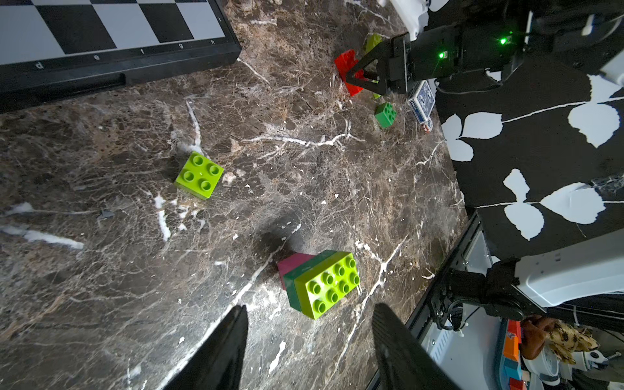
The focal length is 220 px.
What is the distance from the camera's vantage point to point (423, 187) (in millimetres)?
501

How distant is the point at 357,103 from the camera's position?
393mm

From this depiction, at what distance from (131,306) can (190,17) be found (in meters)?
0.246

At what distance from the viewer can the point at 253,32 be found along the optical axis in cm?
28.2

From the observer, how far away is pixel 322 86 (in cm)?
34.5

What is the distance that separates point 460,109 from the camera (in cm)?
63.6

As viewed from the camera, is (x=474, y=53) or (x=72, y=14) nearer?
(x=72, y=14)

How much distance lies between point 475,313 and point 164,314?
2.346 feet

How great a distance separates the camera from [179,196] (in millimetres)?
208

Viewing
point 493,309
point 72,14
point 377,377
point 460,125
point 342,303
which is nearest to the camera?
point 72,14

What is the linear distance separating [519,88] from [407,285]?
54.1 centimetres

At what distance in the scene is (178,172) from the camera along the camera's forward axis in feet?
0.690

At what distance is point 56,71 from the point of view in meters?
0.148

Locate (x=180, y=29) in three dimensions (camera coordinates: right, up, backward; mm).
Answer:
(-115, 137, -200)

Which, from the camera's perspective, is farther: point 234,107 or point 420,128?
point 420,128

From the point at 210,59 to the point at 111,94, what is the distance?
91 millimetres

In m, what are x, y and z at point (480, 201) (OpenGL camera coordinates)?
(0.540, -0.038, -0.677)

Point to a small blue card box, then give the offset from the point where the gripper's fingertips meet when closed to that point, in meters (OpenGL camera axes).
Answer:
[420,104], offset (0.265, 0.234, -0.411)
